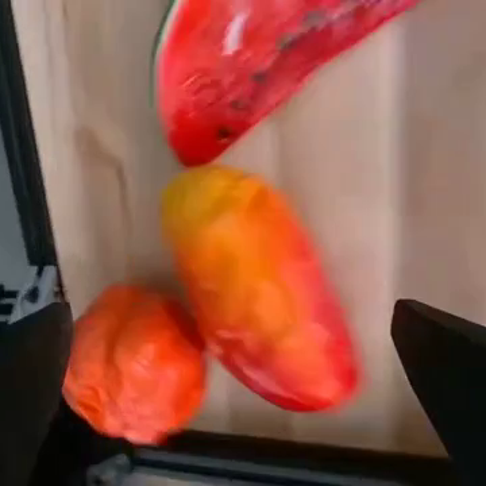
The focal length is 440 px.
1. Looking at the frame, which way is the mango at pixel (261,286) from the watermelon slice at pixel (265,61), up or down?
down
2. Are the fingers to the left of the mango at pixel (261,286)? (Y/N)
Y
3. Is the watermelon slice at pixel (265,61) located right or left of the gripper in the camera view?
right
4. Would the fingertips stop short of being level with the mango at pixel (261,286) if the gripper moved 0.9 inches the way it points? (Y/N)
Y
